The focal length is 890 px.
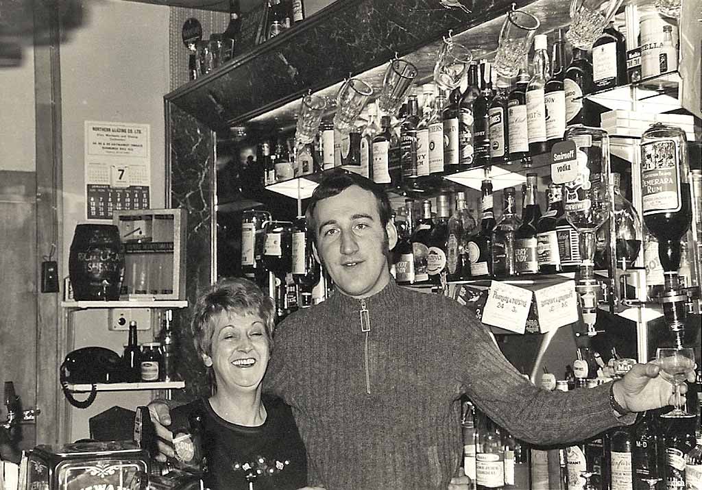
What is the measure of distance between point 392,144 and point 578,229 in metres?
1.03

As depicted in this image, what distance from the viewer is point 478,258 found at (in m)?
3.10

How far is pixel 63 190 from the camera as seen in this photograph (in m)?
4.64

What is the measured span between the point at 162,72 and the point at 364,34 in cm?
199

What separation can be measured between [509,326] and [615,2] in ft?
3.45

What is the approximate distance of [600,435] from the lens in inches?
103

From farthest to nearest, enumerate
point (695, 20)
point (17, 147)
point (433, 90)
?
point (17, 147), point (433, 90), point (695, 20)

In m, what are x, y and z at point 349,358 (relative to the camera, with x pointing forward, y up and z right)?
(2.54, -0.32, 0.00)

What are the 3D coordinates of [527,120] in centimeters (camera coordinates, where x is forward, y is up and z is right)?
(272, 38, 54)

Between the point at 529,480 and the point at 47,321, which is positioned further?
the point at 47,321

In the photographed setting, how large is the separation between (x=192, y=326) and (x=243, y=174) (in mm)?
2261

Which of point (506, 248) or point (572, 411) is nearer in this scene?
point (572, 411)

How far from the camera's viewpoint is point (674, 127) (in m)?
2.30

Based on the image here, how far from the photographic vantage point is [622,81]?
8.07ft

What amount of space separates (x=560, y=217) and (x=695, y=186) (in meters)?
0.61

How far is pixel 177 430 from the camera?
6.31 ft

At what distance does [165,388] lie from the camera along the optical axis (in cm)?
446

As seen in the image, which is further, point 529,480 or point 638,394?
point 529,480

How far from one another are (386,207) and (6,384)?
2.65 metres

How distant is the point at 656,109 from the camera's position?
8.32 feet

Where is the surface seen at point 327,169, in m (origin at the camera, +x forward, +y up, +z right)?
(3.71, 0.31, -0.10)

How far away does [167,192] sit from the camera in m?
4.82

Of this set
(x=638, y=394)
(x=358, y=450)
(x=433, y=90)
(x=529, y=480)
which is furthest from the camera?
(x=433, y=90)
